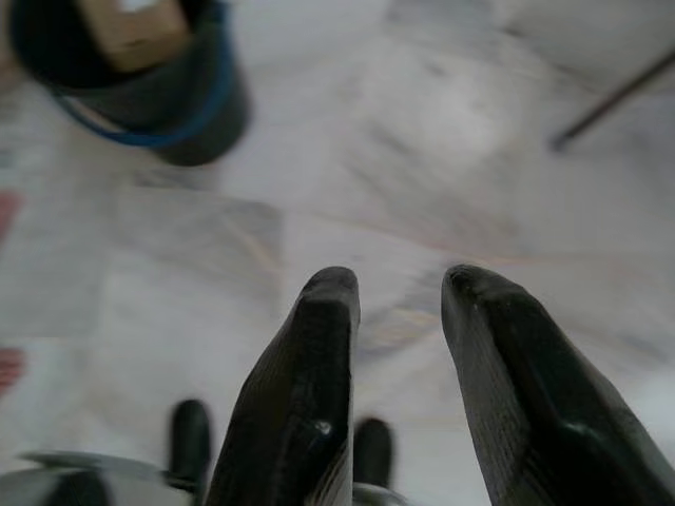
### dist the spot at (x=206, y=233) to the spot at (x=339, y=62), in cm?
41.9 cm

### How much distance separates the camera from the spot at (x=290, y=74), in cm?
84.6 cm

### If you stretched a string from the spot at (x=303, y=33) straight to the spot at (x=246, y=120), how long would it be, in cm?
22.0 cm

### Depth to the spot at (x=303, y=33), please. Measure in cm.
86.1 cm

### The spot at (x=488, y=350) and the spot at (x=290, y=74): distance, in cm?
86.2 cm

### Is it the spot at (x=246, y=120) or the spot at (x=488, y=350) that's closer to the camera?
the spot at (x=488, y=350)

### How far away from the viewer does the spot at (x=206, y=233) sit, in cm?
80.1 cm

